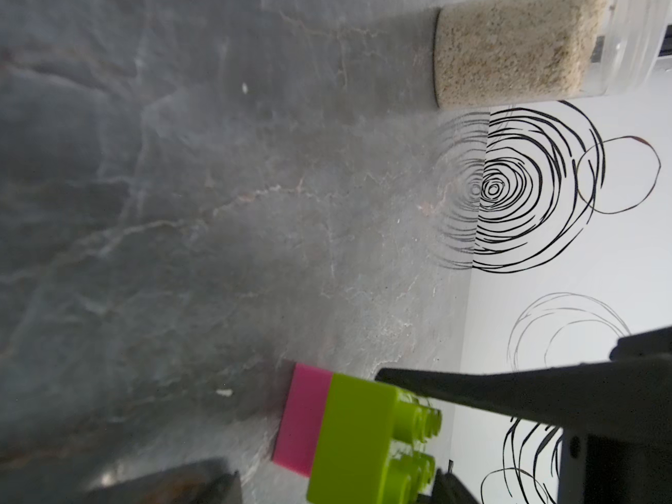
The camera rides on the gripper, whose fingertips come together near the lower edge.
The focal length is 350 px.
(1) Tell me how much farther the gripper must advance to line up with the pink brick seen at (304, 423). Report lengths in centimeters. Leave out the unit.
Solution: 2.1
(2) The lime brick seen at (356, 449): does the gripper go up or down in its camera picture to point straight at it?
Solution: up
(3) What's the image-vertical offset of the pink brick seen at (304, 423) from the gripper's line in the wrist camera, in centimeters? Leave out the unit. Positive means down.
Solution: -0.1
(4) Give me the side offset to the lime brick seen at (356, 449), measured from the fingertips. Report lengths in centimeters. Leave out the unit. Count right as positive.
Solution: +0.5
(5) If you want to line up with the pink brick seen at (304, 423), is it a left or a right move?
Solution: left
